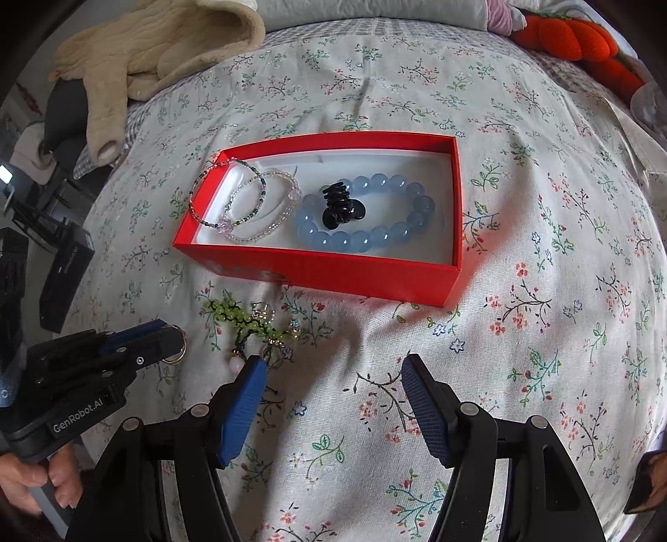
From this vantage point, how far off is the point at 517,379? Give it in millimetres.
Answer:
127 mm
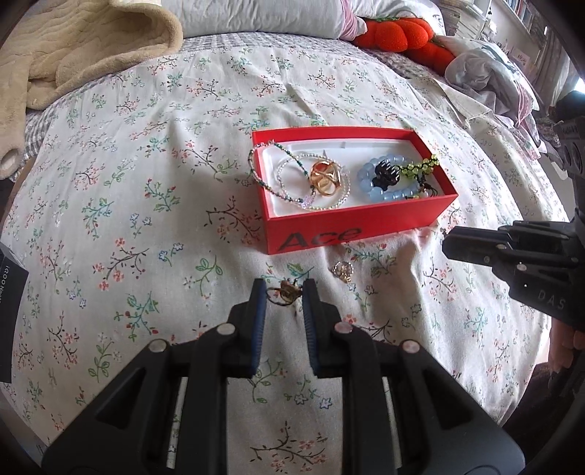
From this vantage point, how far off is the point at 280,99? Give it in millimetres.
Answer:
320 mm
